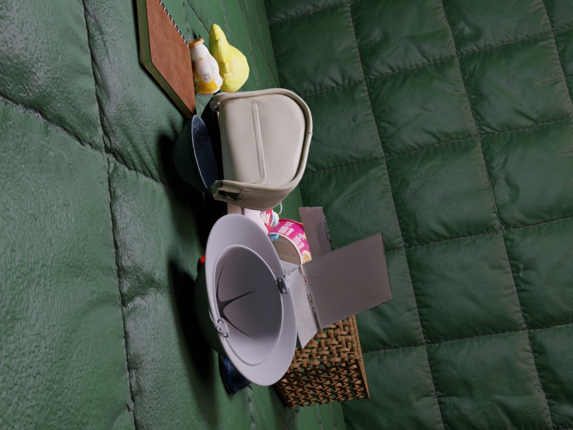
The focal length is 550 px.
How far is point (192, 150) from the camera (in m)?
0.875
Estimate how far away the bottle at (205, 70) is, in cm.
112.4
